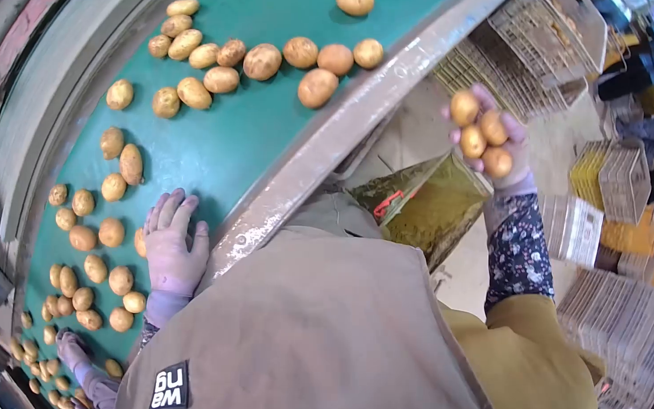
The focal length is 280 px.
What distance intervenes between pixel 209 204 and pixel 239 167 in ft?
0.232

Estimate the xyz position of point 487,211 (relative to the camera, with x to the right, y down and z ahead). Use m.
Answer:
(0.227, 0.004, 0.343)

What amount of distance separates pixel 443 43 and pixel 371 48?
0.113 metres

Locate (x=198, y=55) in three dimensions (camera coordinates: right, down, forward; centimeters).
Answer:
(-18.6, -22.8, 33.7)

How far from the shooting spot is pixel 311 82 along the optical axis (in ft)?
1.118

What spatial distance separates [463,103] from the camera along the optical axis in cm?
29.6

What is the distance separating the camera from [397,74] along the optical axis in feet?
1.094

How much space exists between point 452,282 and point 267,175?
121.6cm

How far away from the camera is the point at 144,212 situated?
1.226 feet

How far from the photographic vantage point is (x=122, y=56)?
342 millimetres

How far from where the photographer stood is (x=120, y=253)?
1.212 feet

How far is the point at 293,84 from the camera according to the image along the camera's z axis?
1.234 ft

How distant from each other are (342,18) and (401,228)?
75.4 centimetres

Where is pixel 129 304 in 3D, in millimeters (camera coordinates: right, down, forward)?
(-326, 157, 345)

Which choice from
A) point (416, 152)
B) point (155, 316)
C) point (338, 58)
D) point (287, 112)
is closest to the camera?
point (155, 316)

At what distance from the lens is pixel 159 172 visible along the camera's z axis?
376 mm

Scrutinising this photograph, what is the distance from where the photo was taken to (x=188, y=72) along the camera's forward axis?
1.207 ft

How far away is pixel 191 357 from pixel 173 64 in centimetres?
43.3

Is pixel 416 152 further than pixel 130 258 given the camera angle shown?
Yes

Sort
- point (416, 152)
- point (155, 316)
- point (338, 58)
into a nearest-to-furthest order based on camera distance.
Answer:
point (155, 316) < point (338, 58) < point (416, 152)

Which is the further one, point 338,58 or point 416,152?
point 416,152

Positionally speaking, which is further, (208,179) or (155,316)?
(208,179)

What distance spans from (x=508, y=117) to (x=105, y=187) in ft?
1.863
